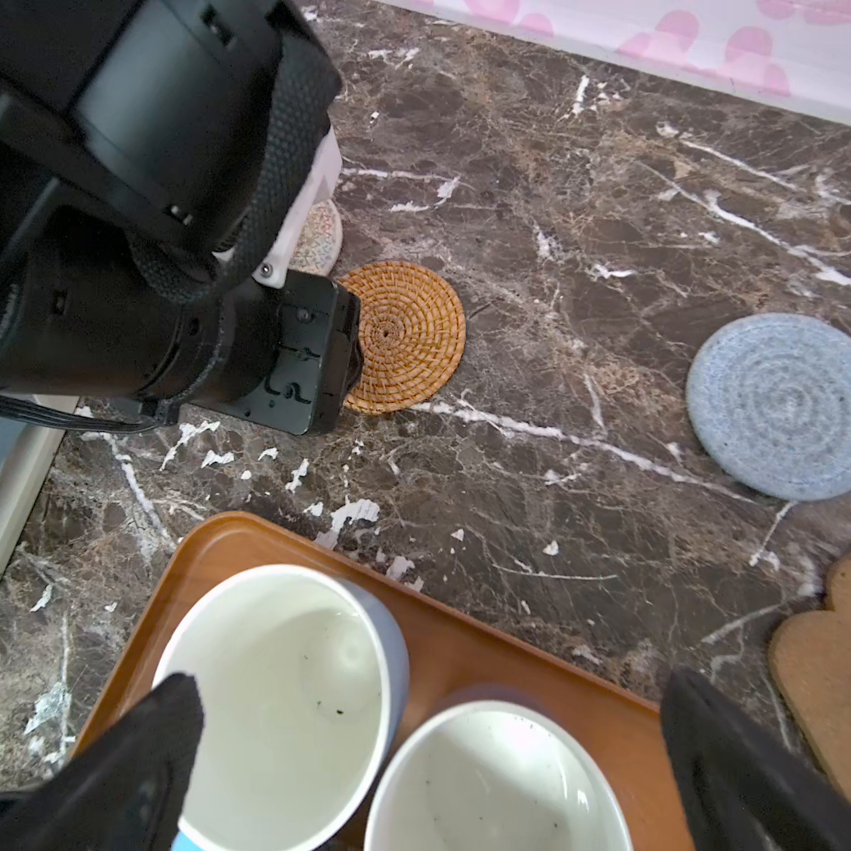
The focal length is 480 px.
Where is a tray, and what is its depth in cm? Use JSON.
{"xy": [462, 654], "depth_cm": 25.1}
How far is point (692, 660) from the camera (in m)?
0.242
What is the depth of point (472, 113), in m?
0.378
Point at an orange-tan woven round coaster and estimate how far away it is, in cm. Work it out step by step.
Location: (410, 303)
Opposite edges: (401, 262), (406, 407)
Apparent size = √((406 - 401)² + (407 - 262)²) = 145 px
Actual size ≈ 10.0 cm
Distance = focal length · actual size / apparent size = 480 · 10.0 / 145 = 33.1 cm
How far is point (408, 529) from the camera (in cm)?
27.9
